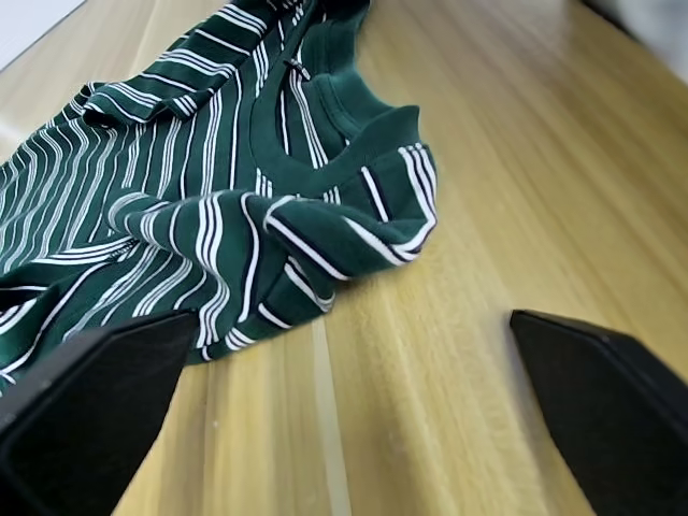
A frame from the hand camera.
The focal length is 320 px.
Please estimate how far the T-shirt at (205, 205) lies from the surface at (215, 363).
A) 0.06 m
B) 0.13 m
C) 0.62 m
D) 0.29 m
A)

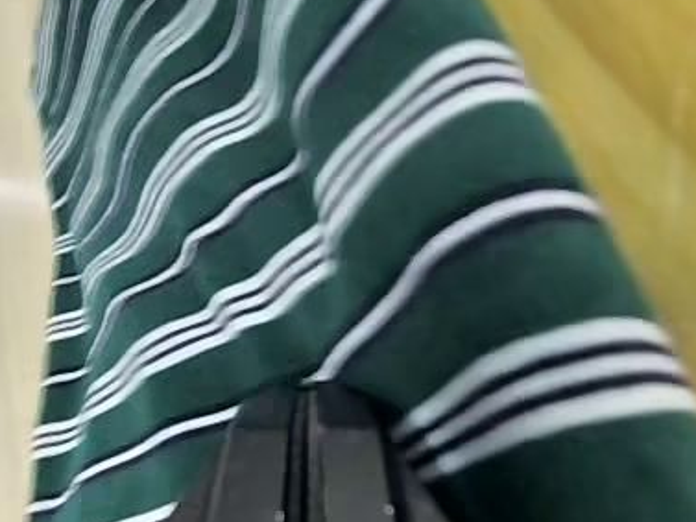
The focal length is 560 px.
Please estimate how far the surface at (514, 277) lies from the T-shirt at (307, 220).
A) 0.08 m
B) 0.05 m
B)

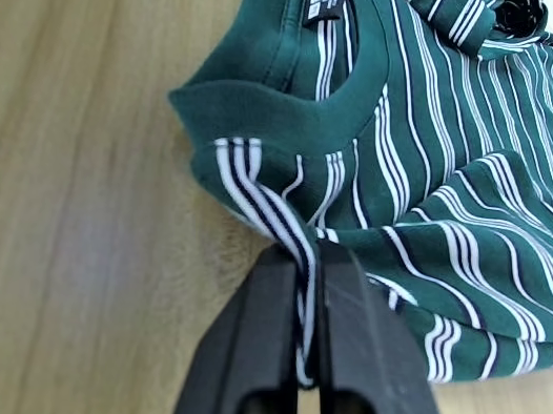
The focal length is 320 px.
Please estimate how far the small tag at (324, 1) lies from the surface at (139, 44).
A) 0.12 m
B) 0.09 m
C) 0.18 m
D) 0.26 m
B)

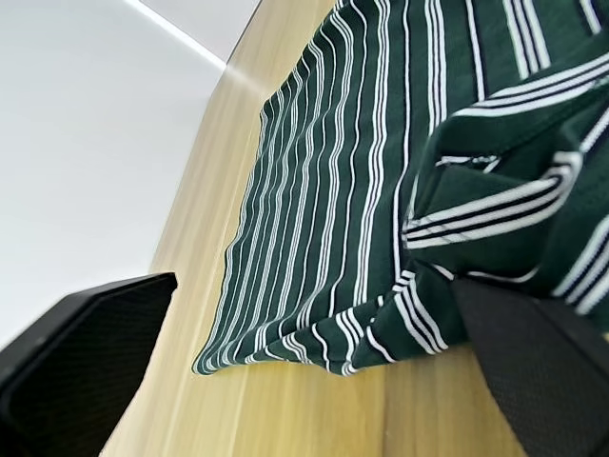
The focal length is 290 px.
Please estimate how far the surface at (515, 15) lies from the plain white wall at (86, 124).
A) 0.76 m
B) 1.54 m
A)

